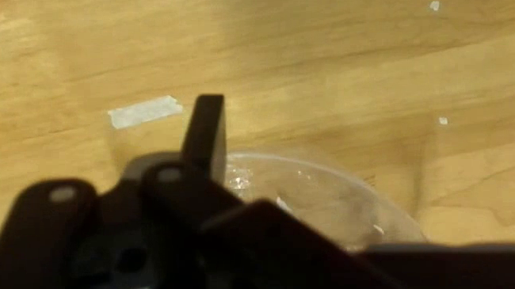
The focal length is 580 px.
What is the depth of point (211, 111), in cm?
14.4
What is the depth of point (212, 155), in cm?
12.6
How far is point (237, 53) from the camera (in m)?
0.321
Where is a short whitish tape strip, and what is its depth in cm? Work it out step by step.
Location: (143, 112)
Edges: (110, 121), (178, 103)
Size in pixels = sqrt((178 - 110)^2 + (121 - 103)^2) = 70 px
Real size ≈ 4.1 cm
Distance = focal length * real size / size in pixels = 580 * 4.1 / 70 = 34.0 cm
